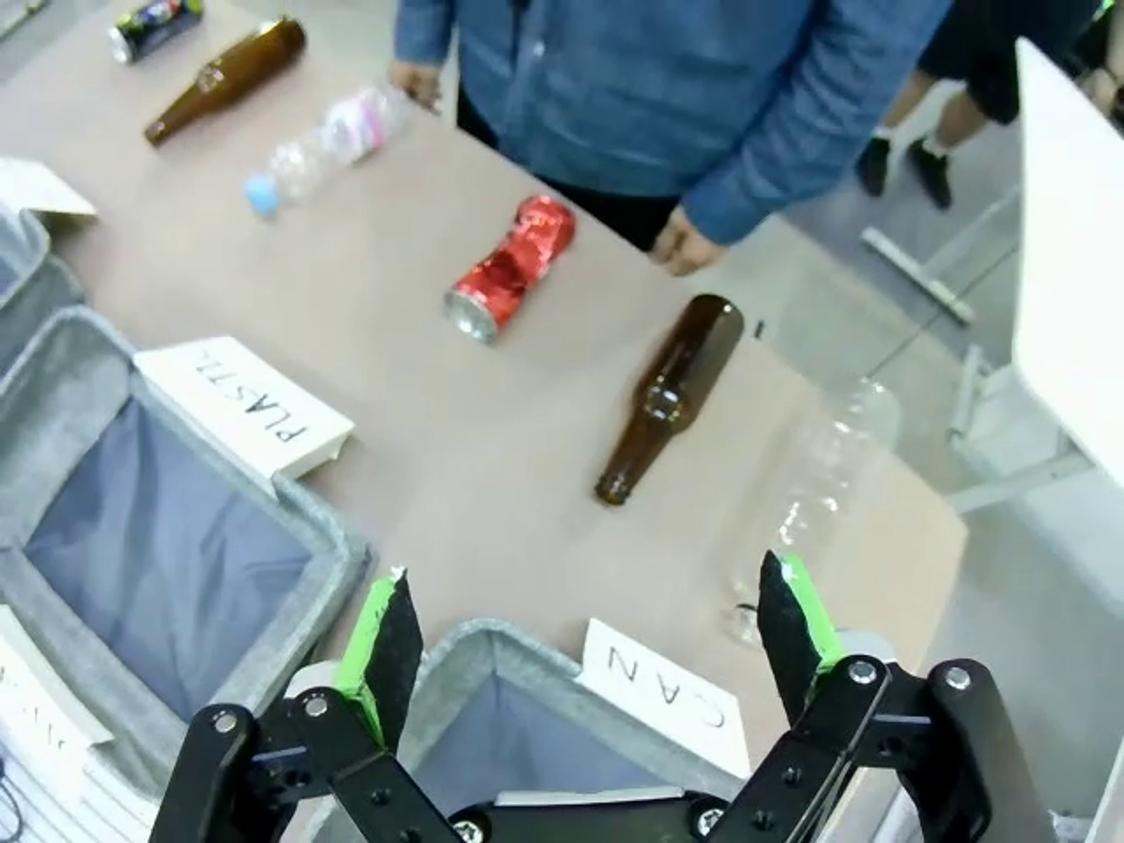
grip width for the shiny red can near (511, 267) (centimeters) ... 4.3
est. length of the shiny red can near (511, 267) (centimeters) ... 13.2
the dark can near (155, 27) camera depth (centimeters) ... 50.6
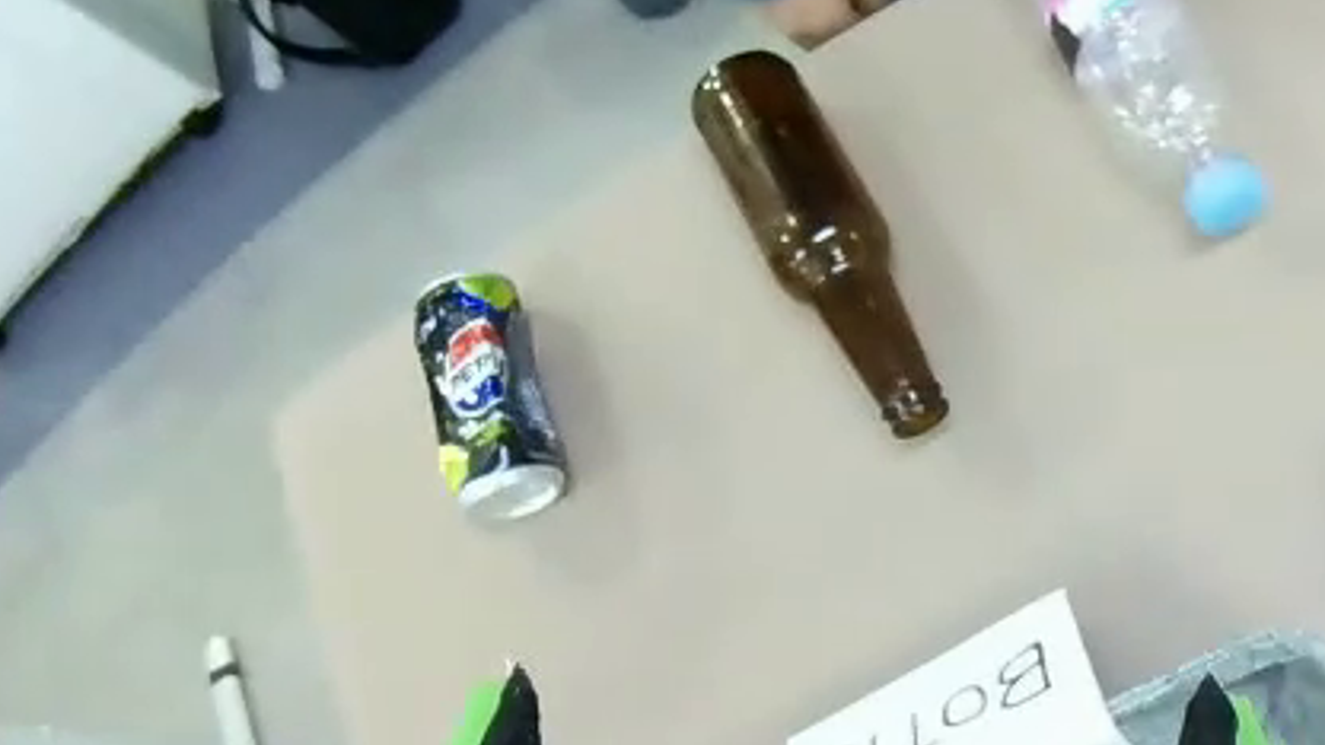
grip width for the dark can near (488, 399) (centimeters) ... 5.2
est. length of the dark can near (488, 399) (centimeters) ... 12.1
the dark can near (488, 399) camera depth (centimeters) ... 52.1
